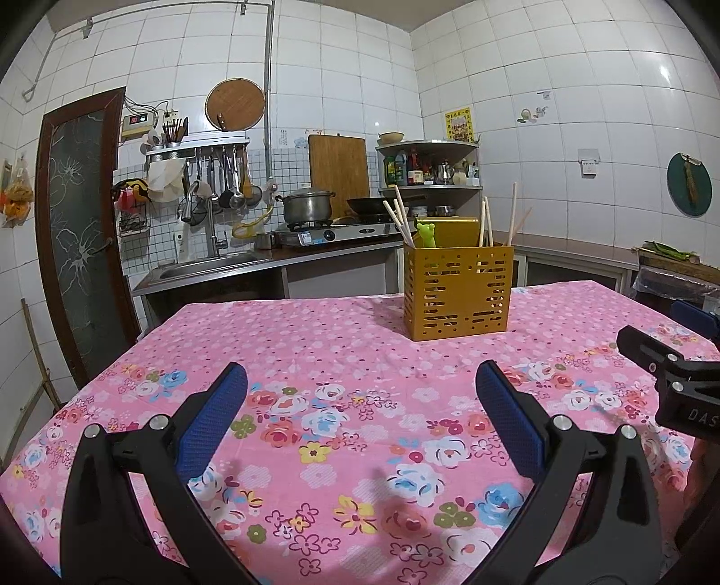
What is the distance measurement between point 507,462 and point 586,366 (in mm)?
196

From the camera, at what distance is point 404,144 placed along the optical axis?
1.71m

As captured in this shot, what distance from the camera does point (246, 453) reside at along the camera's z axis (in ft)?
0.61

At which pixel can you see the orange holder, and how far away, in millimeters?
(458,291), 362 millimeters

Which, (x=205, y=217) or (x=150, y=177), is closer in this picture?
(x=150, y=177)

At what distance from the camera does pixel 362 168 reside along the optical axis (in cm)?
181.2

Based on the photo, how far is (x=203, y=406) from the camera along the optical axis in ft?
0.24

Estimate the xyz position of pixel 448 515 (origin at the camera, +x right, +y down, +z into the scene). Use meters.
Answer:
(0.058, 0.148, 0.127)

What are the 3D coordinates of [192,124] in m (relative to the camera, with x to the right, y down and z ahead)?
(-0.939, -0.915, 1.161)

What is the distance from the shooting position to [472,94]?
158.8 cm

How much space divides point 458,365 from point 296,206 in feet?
3.79

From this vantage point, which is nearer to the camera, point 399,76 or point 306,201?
point 306,201

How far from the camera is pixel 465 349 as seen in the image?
0.34 m

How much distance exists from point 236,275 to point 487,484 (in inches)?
40.41

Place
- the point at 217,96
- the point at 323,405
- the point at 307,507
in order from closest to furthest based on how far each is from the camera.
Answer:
1. the point at 307,507
2. the point at 323,405
3. the point at 217,96

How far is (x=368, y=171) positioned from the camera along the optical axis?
73.56 inches

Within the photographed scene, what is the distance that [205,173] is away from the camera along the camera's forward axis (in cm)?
125.5

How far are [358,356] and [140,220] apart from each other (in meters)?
1.33
